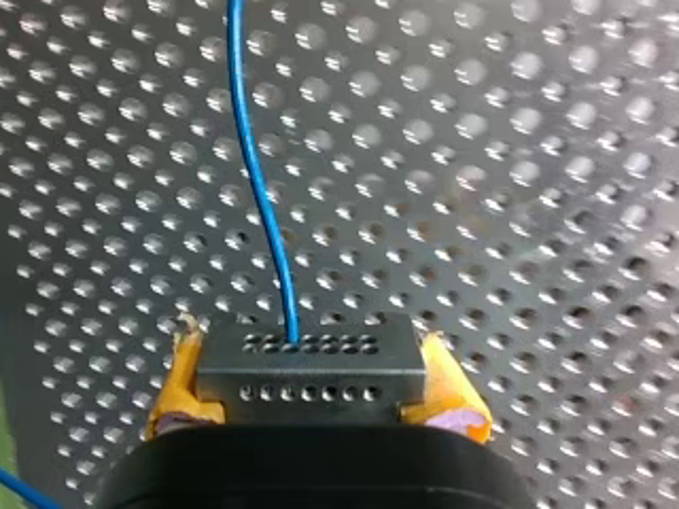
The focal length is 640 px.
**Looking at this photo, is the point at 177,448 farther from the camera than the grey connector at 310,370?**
no

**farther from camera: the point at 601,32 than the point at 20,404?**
no

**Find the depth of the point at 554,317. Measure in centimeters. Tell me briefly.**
It's 26.8 cm away.

